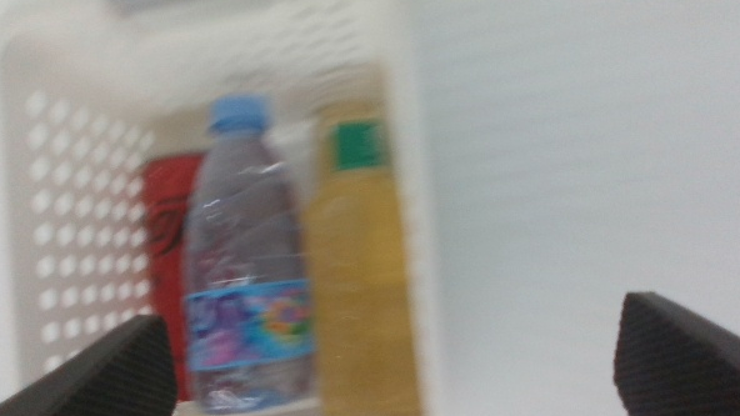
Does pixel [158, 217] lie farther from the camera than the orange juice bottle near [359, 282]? yes
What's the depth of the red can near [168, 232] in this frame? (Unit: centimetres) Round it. 35
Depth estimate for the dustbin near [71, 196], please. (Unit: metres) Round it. 0.30
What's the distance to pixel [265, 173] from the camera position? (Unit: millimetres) 302
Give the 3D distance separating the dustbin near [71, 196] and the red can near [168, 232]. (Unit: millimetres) 66
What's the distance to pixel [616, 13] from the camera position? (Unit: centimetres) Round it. 38
